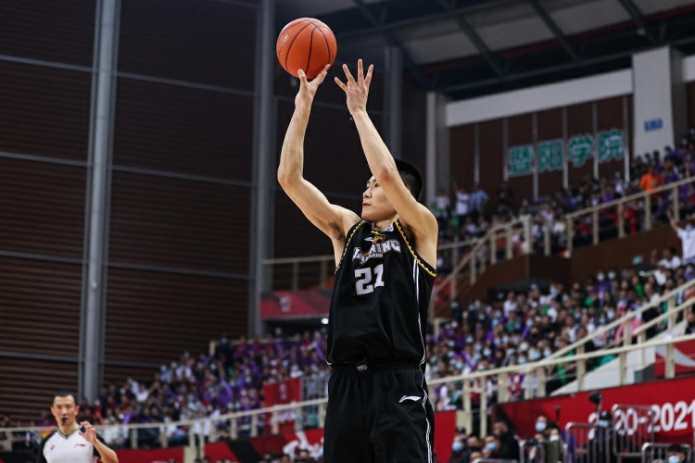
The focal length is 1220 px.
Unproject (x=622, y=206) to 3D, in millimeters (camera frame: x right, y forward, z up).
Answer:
(6246, 27703, 579)

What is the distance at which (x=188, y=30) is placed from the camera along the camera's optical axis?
34250 millimetres

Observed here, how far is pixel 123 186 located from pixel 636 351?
19.7m

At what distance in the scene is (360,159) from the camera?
36656mm

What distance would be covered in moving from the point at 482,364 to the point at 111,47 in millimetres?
16496

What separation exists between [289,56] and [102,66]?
27.5 meters

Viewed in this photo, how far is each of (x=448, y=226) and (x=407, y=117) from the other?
454cm

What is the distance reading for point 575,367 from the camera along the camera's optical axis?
56.4 ft

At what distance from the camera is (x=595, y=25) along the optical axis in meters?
33.7

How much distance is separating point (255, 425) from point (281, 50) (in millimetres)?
16988

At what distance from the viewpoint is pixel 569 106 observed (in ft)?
118

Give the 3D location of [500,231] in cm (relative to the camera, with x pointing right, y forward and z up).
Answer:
(397, 3153, -1)

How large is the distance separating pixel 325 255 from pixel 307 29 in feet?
94.9

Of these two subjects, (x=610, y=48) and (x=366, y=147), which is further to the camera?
(x=610, y=48)

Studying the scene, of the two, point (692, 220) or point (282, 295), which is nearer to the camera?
point (692, 220)

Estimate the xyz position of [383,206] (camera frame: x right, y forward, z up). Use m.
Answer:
(0.18, 6.27, 0.13)

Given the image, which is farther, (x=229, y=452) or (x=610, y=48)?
(x=610, y=48)

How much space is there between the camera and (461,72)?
37.3 meters

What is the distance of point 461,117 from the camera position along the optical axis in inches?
1501

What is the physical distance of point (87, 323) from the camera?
1273 inches

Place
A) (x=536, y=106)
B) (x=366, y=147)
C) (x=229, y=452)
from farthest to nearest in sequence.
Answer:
(x=536, y=106) > (x=229, y=452) > (x=366, y=147)

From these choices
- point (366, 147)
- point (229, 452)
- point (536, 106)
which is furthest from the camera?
point (536, 106)

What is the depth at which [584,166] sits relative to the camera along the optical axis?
35438mm
